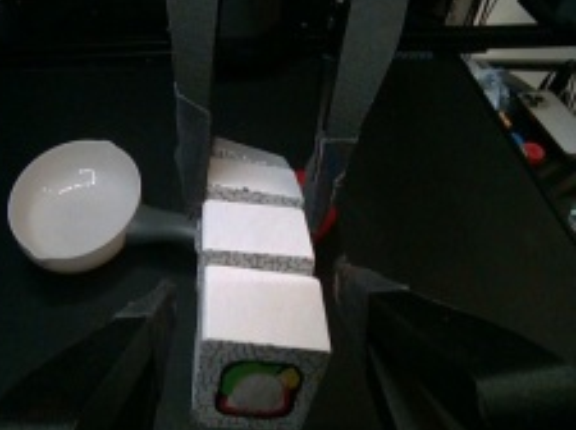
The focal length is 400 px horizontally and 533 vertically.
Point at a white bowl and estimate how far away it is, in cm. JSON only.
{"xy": [72, 211], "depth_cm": 37.8}
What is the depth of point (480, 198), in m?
0.400
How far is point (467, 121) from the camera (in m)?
0.469
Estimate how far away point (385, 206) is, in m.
0.395
